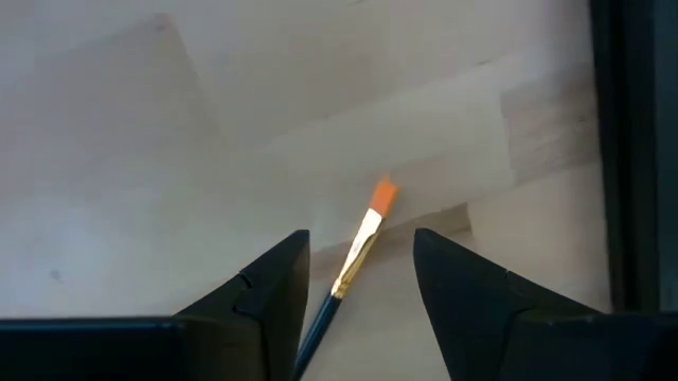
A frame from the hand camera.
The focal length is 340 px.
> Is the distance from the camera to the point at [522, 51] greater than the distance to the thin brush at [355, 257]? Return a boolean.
false
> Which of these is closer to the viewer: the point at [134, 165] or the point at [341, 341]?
point at [134, 165]
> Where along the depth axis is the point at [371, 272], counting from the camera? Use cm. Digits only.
13.0
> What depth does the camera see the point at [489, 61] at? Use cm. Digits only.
10.5
